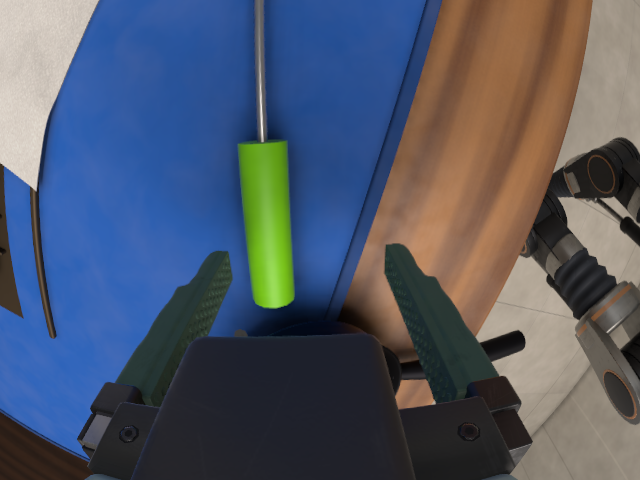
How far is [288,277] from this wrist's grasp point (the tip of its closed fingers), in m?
0.036

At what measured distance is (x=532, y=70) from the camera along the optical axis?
182 millimetres

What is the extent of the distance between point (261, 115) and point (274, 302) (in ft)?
0.366

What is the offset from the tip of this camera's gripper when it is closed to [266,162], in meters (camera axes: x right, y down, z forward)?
(-0.022, -0.052, -0.001)

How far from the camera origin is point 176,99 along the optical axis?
17.7 cm

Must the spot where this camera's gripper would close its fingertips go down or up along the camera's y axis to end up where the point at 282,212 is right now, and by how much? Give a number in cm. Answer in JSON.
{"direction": "up", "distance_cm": 2.7}

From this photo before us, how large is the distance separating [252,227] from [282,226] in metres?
0.017

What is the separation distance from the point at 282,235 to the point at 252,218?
20 millimetres

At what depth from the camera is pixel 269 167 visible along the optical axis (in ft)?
0.554

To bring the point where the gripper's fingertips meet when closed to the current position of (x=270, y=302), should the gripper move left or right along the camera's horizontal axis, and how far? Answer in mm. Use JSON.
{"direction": "left", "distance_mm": 24}

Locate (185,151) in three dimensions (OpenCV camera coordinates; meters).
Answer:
(-0.085, -0.056, 0.189)

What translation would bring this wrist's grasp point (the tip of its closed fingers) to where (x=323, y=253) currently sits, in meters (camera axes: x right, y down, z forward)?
(0.009, -0.002, 0.049)

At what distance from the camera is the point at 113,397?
6.7 centimetres

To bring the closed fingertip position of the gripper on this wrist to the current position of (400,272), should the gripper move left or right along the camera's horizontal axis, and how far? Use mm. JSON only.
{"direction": "right", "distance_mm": 41}

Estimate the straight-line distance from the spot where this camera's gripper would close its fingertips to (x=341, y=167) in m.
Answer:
0.066

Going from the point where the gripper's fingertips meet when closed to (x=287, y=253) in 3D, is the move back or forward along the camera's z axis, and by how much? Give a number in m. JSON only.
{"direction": "forward", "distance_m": 0.026}

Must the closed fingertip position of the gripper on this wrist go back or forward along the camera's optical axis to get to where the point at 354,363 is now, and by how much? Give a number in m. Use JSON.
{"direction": "back", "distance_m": 0.125}

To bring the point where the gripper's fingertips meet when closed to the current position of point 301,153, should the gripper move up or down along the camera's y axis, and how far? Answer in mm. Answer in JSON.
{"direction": "up", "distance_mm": 64}

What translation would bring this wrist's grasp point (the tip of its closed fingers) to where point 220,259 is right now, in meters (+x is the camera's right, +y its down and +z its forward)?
(-0.042, -0.002, -0.014)

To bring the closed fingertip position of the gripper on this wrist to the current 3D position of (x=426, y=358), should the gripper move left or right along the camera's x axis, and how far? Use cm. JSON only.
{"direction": "right", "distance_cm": 4.1}
